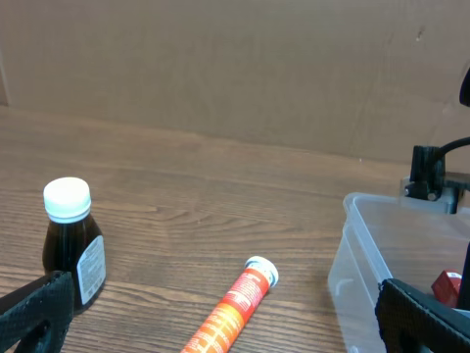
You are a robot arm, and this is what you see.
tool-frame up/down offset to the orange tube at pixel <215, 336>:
Down: 13.1 cm.
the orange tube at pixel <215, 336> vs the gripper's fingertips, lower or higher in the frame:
Lower.
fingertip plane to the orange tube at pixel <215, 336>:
8.4 cm.
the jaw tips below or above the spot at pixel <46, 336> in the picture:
Above.
